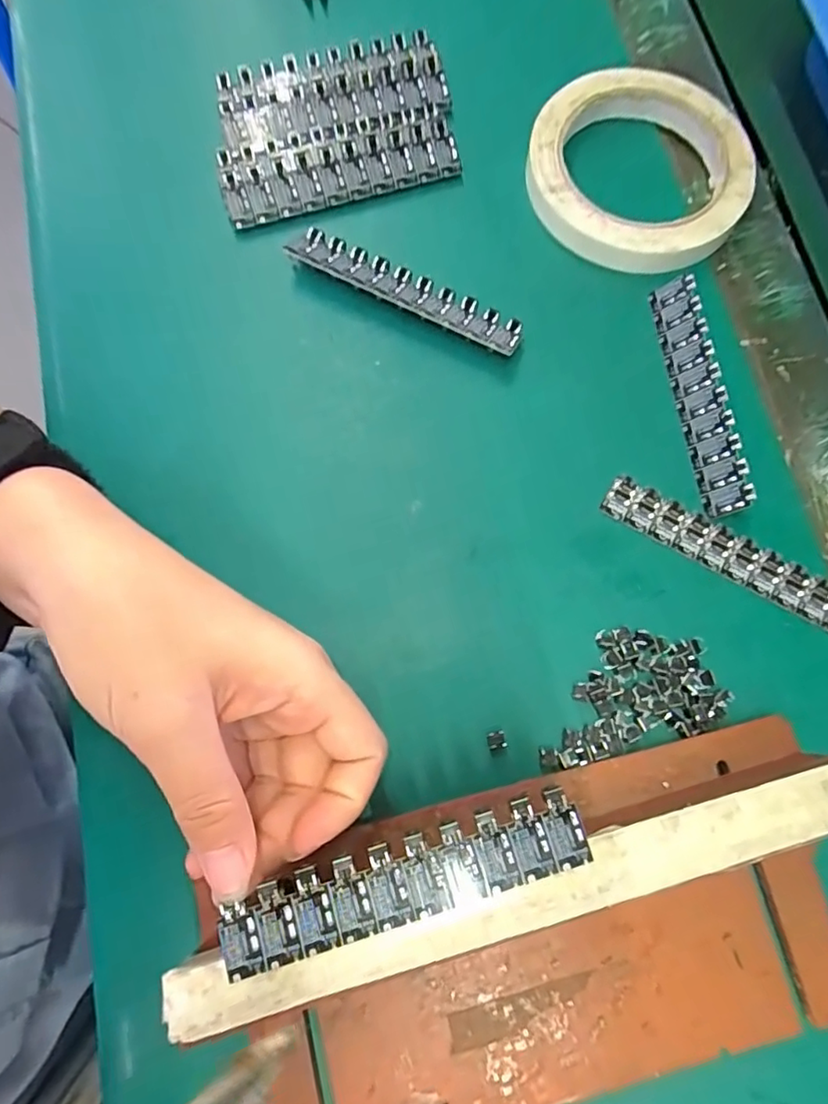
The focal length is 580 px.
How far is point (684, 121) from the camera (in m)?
0.265
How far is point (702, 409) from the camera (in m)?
0.242
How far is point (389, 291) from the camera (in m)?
0.250
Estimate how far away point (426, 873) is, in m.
0.168
